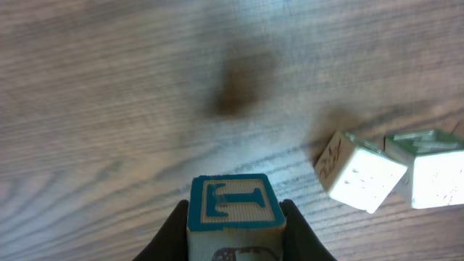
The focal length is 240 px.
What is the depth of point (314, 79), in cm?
13.4
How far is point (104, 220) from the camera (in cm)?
17.7
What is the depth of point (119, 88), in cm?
14.2
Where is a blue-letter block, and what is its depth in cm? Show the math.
Position in the image: (235, 221)
Endpoints: (188, 217), (284, 217)
Size in the image = 284 - 188 = 96 px
Real size ≈ 3.2 cm
Distance = focal length * real size / size in the image = 240 * 3.2 / 96 = 8.0 cm
